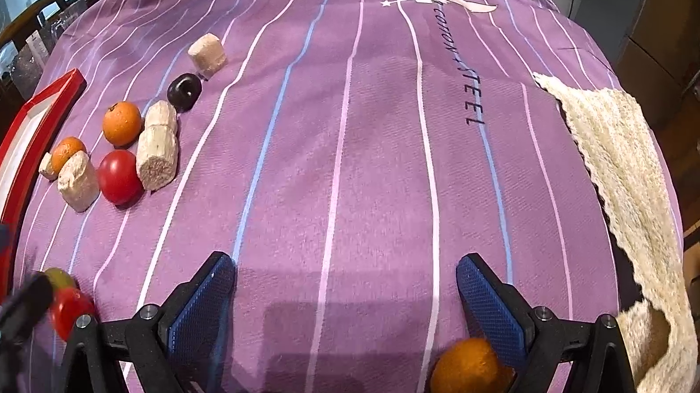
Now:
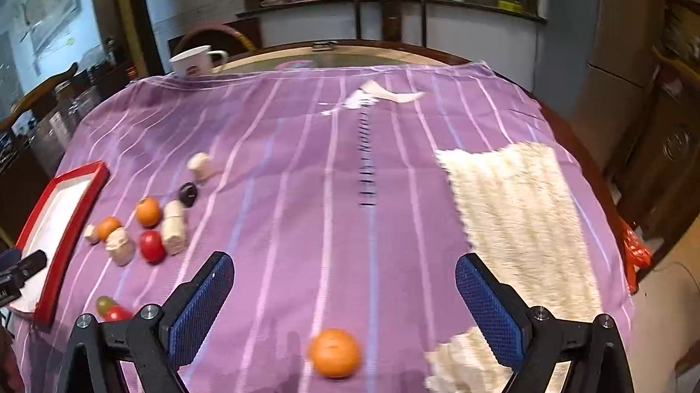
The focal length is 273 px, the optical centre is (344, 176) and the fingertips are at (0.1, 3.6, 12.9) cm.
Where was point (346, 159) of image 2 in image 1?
[434, 54]
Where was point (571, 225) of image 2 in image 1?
[663, 196]
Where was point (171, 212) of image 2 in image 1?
[154, 118]
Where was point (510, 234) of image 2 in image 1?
[634, 194]
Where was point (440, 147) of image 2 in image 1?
[535, 70]
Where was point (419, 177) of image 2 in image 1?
[530, 98]
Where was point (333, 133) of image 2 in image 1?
[406, 22]
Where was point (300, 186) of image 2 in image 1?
[376, 79]
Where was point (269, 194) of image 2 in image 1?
[321, 90]
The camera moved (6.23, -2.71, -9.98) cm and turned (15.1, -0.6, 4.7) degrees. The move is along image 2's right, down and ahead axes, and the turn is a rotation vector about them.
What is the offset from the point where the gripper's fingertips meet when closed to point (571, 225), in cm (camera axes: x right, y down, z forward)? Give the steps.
Match in image 1: (663, 196)
Lens distortion: too large to triangulate
Estimated depth ~ 19.9 cm
Right of the camera ~ 22.8 cm
Down from the camera ~ 4.9 cm
Offset = (right, down, depth) - fingertips = (22.8, 4.9, 19.9) - (0.1, 3.6, 12.9) = (22.7, 1.3, 7.0) cm
Between the fingers? no
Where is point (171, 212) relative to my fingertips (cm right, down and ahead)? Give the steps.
Match in image 1: (154, 118)
Lens distortion: too large to triangulate
Estimated depth ~ 24.2 cm
Right of the camera ~ -18.1 cm
Down from the camera ~ 3.7 cm
Offset = (right, down, depth) - fingertips = (-18.1, 3.7, 24.2) - (0.1, 3.6, 12.9) = (-18.2, 0.1, 11.3) cm
Between the fingers? no
